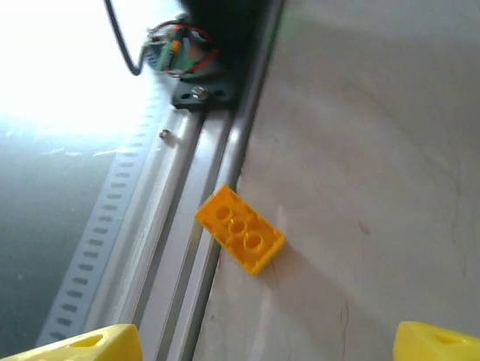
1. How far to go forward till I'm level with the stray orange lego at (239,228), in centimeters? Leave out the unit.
13.6
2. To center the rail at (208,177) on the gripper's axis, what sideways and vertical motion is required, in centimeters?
4.6 left and 2.7 down
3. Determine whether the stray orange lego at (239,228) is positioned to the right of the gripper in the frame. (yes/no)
no
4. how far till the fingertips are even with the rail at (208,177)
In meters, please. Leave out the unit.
0.199
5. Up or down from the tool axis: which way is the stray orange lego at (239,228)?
down
